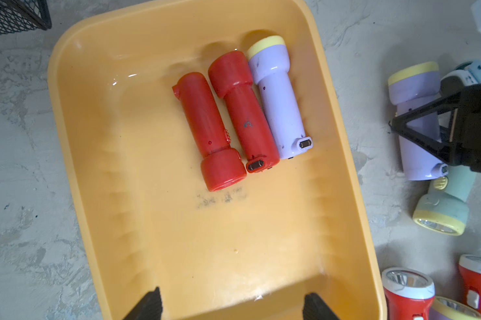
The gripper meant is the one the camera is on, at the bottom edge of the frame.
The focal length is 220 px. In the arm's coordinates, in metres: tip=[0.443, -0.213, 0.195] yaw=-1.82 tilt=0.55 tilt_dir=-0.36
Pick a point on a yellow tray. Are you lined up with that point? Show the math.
Yellow tray: pixel (234, 250)
Going straight down, the gripper lands at: (226, 238)
Gap right in the picture ≈ 0.010 m
Gap up in the picture ≈ -0.013 m
Picture right, in the arm's axes = (cos(yaw), sin(yaw)) = (cos(-1.82), sin(-1.82)) = (-0.247, -0.969)
Picture up, in the arm's axes = (-sin(yaw), cos(yaw)) = (0.969, -0.247)
Move = gap right × picture right + gap up × picture up = 0.010 × (-0.247, -0.969) + (-0.013) × (0.969, -0.247) = (-0.015, -0.006) m
Target = tip + move = (0.443, -0.213) + (-0.015, -0.006) = (0.428, -0.219) m
Distance to move = √((-0.015)² + (-0.006)²) = 0.016 m
Lined up (within 0.02 m)? 0.016 < 0.02, so yes
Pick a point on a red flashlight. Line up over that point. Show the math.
Red flashlight: pixel (228, 72)
Going straight down, the gripper lands at: (226, 238)
Gap right in the picture ≈ 0.002 m
Gap up in the picture ≈ 0.168 m
Picture right, in the arm's axes = (cos(yaw), sin(yaw)) = (cos(-1.82), sin(-1.82)) = (-0.247, -0.969)
Picture up, in the arm's axes = (-sin(yaw), cos(yaw)) = (0.969, -0.247)
Move = gap right × picture right + gap up × picture up = 0.002 × (-0.247, -0.969) + 0.168 × (0.969, -0.247) = (0.162, -0.043) m
Target = tip + move = (0.443, -0.213) + (0.162, -0.043) = (0.605, -0.256) m
Distance to move = √(0.162² + (-0.043)²) = 0.168 m
Lined up before moving (within 0.02 m)? 0.168 ≥ 0.02, so no
